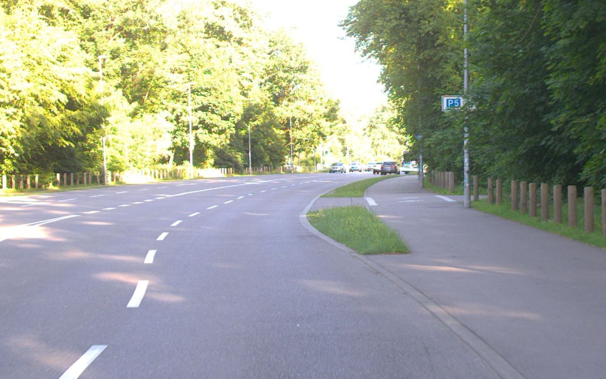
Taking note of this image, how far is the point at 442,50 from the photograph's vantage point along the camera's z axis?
6061cm

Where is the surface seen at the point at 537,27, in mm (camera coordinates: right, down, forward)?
(6146, -4213, 36274)

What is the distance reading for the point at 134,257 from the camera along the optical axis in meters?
20.6

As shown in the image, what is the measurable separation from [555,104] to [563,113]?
0.80 meters

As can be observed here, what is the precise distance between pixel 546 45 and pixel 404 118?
128 ft

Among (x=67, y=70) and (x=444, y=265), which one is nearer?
(x=444, y=265)

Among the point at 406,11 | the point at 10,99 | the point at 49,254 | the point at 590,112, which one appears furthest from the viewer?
the point at 10,99

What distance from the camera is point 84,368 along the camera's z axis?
1005 cm

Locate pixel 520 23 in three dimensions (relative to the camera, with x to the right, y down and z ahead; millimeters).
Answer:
(5639, -4256, 35792)

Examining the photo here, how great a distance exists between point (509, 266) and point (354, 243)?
244 inches

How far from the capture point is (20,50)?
65.5m

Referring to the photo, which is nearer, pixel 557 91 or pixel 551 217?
pixel 551 217

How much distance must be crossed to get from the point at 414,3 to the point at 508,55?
947 inches

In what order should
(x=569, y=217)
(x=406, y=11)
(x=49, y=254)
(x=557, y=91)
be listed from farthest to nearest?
(x=406, y=11) > (x=557, y=91) > (x=569, y=217) > (x=49, y=254)

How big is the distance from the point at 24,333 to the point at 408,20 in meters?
49.1

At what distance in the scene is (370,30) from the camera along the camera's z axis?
68.7 m

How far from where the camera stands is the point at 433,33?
61156 mm

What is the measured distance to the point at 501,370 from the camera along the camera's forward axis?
393 inches

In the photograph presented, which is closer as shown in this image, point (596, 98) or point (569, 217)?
point (569, 217)

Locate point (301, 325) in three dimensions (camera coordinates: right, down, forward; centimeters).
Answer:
(-1, 124, 1268)

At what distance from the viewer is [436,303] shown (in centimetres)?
1445

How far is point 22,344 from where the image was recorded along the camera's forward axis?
11400mm

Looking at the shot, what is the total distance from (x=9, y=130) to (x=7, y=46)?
4.08 m
